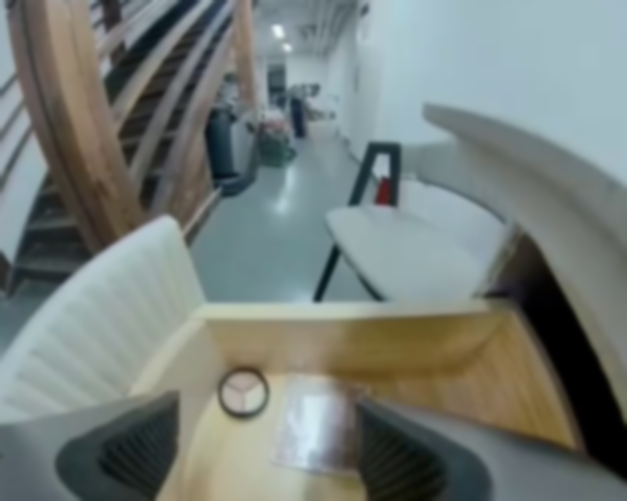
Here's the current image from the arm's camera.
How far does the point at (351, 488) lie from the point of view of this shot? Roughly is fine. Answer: About 134 millimetres
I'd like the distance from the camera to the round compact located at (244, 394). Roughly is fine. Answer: About 181 millimetres
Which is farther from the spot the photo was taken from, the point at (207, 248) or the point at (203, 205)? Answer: The point at (203, 205)
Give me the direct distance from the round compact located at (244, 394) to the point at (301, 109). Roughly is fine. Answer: About 4851 millimetres
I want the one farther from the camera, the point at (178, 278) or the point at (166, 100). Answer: The point at (166, 100)
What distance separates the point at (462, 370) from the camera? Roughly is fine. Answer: About 221 millimetres
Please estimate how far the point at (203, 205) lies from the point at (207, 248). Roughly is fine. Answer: About 386 millimetres
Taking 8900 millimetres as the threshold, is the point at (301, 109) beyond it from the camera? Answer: No
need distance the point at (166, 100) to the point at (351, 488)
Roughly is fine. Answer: About 1261 millimetres
